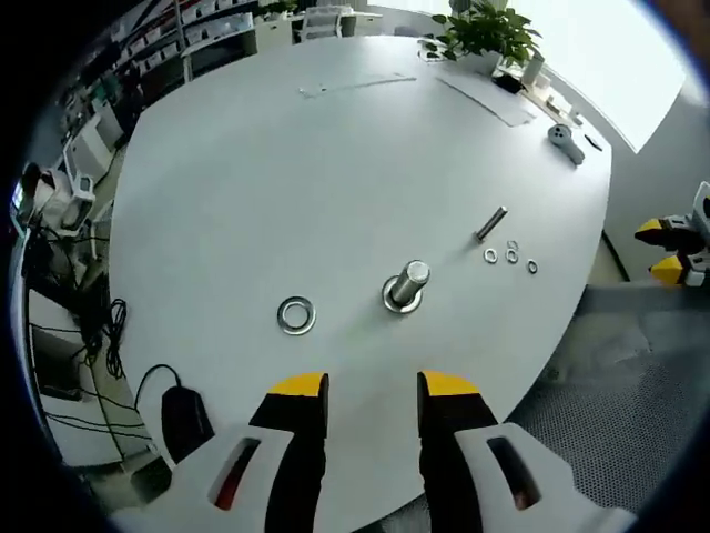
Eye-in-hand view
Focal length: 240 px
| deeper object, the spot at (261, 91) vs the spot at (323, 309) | the spot at (261, 91) |
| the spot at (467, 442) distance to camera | 0.049 m |
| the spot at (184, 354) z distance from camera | 0.173 m |
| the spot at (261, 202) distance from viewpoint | 0.250 m |
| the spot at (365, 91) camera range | 0.383 m |
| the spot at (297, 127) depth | 0.313 m |
